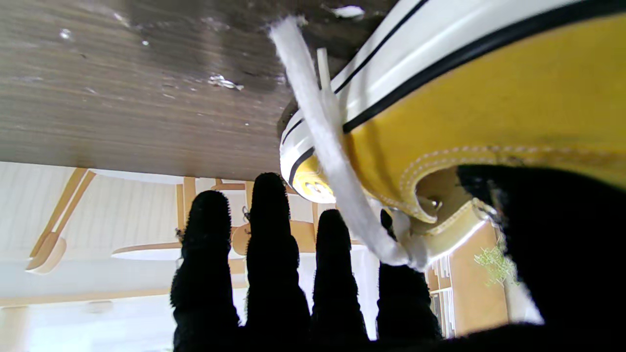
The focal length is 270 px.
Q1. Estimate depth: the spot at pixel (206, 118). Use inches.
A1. 6.2 in.

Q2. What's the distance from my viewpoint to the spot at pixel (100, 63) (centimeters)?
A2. 10.5 cm.

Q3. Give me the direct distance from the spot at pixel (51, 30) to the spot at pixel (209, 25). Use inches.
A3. 2.1 in.

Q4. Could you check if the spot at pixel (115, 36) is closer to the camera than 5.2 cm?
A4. No.

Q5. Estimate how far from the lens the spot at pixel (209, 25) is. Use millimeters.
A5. 86 mm.

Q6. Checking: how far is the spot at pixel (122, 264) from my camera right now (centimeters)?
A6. 35.7 cm.

